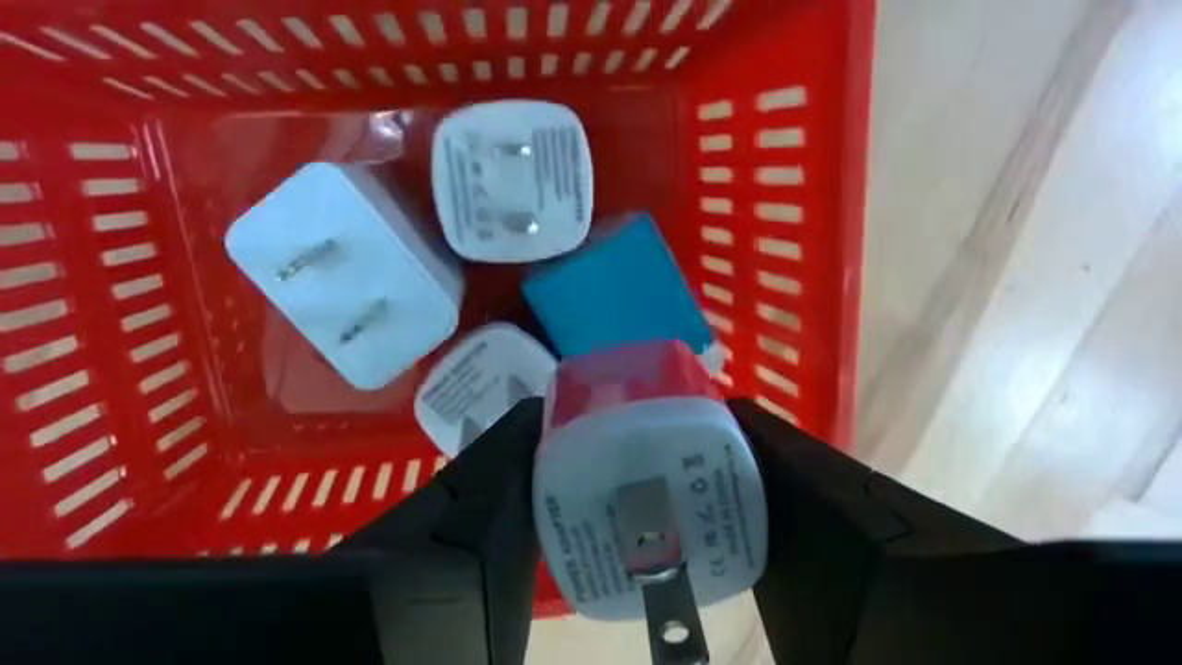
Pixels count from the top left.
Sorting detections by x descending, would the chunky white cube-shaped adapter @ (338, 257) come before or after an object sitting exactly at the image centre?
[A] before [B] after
B
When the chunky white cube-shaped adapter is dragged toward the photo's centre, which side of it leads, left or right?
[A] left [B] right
B
